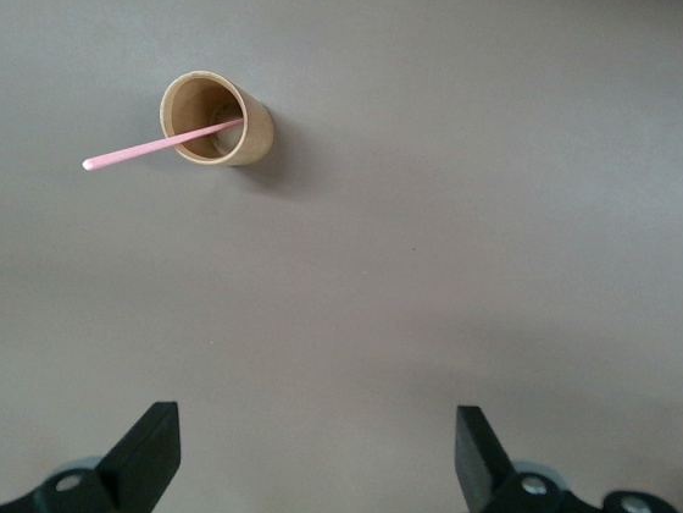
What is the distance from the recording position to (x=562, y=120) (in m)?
0.53

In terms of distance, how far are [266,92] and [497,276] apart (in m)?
0.35

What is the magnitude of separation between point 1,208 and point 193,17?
1.071 ft

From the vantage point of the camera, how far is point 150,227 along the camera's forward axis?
573 millimetres

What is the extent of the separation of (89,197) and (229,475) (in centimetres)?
39.4

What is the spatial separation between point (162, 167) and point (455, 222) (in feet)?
1.16

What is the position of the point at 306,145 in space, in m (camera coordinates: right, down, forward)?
(-0.040, -0.129, 0.550)

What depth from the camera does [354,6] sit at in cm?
52.1

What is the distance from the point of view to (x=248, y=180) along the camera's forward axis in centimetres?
55.9

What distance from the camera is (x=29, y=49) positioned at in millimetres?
543

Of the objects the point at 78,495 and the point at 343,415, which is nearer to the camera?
the point at 78,495

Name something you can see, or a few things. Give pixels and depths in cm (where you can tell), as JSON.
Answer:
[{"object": "tan-orange cup", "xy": [218, 120]}, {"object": "chopstick", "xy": [155, 147], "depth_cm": 40.9}]

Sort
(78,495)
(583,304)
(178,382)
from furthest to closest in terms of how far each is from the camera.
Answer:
(178,382) > (583,304) > (78,495)

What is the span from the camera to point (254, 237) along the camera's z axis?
570mm

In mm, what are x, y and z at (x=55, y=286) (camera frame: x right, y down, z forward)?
(-354, 37, 590)

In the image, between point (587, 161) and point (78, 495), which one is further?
point (587, 161)

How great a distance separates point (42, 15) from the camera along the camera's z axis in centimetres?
53.6

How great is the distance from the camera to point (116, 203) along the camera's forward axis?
0.57m
